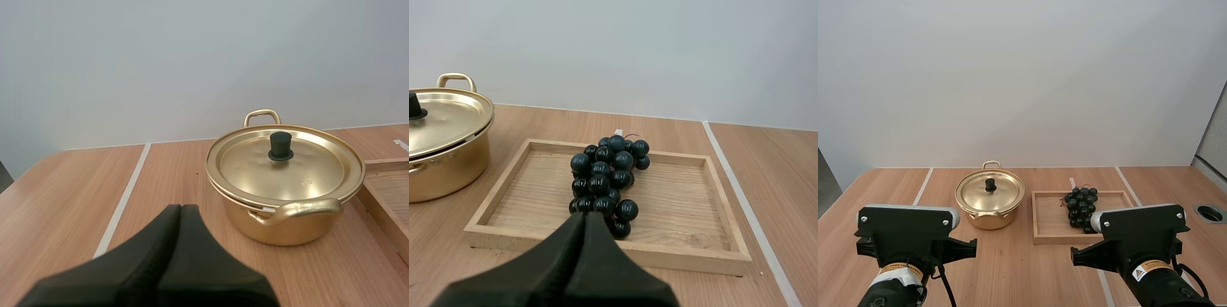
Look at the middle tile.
Tell me the width of the grapes located at (x=600, y=184) in the real world.
Roughly 21 millimeters.
The grapes located at (x=600, y=184) vs the wooden tray located at (x=677, y=215), which is nearer the lens?
The nearer one is the grapes.
The wooden tray located at (x=677, y=215) from the grapes located at (x=600, y=184), distance?
Best guess: 101 millimeters.
